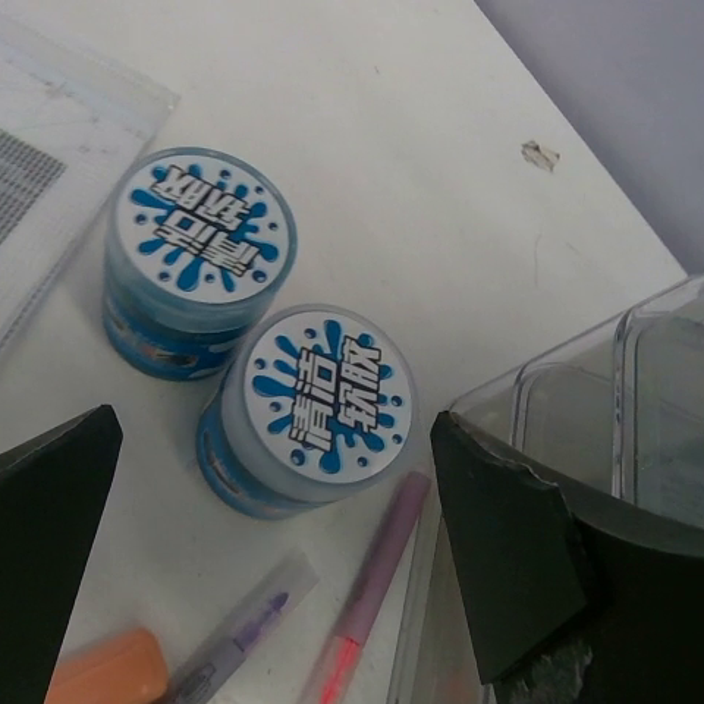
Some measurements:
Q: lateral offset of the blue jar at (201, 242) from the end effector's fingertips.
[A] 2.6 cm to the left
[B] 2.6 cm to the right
[A]
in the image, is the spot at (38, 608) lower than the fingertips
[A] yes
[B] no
[A]
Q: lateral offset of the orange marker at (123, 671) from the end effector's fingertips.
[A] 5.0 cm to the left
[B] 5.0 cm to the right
[A]
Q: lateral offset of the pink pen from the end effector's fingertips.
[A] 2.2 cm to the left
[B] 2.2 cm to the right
[B]
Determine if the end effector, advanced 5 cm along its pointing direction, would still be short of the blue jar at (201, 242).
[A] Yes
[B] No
[A]
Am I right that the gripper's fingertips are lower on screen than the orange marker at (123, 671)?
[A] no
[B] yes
[A]
